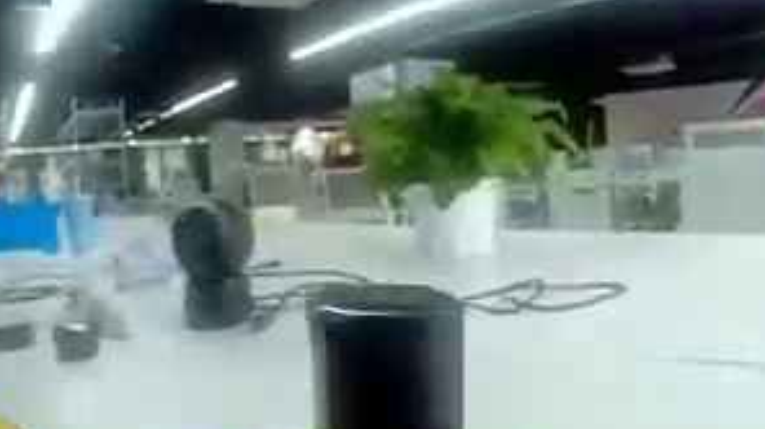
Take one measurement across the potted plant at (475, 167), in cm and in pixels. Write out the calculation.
Actual size ≈ 27.0 cm
Opposite edges: (437, 77), (498, 220)
Apparent size = √((498 − 437)² + (220 − 77)²) = 155 px
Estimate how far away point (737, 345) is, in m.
0.384
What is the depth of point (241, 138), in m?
5.360
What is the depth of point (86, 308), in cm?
53.1
